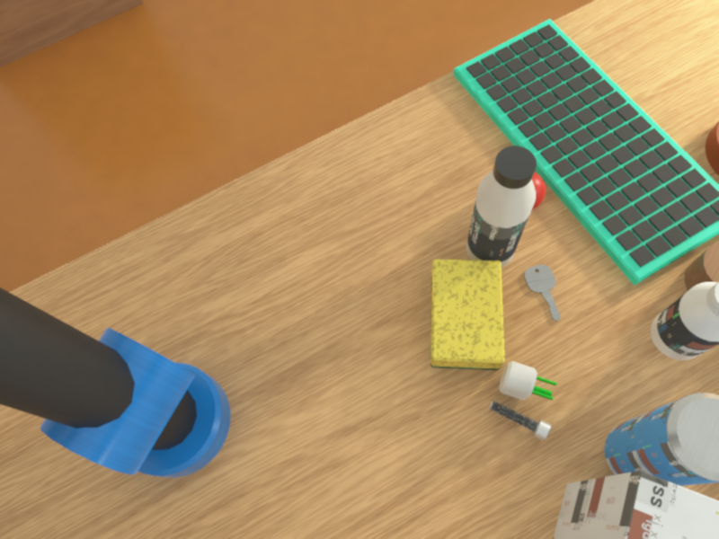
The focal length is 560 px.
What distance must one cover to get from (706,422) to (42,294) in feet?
1.924

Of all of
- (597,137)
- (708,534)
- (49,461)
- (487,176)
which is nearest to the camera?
(708,534)

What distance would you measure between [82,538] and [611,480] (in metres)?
0.424

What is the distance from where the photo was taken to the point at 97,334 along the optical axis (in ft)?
1.809

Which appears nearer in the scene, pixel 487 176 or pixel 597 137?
pixel 487 176

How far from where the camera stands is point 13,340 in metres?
0.288

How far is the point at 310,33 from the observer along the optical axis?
1.895m

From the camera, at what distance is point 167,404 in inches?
15.66

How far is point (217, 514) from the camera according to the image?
1.565 ft

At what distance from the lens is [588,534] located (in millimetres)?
366

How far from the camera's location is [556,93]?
1.959 feet

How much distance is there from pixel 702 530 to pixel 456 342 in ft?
0.736

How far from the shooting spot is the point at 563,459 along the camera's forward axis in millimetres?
471

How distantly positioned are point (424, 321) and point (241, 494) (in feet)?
0.727

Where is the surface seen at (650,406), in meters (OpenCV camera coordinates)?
(0.248, 0.117, 0.482)

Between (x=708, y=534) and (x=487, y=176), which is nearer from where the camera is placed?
(x=708, y=534)

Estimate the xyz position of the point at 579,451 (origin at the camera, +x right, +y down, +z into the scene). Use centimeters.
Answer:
(18.4, 15.2, 47.3)

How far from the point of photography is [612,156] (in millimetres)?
565

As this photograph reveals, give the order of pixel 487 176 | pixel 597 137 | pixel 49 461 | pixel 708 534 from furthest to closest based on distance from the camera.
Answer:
pixel 597 137 → pixel 49 461 → pixel 487 176 → pixel 708 534

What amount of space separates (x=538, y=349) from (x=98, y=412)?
361 mm

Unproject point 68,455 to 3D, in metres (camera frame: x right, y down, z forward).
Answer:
(-0.262, 0.167, 0.507)

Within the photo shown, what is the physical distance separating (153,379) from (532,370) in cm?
29.6

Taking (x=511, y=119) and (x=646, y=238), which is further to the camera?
(x=511, y=119)
